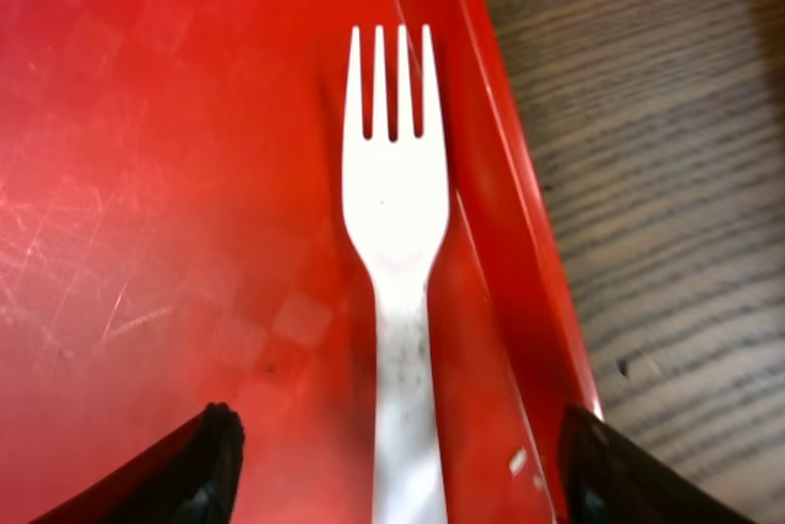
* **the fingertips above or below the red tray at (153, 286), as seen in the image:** Below.
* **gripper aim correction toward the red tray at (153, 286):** Left 63 millimeters, up 14 millimeters.
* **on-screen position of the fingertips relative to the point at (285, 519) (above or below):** Above.
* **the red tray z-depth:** 121 millimeters.
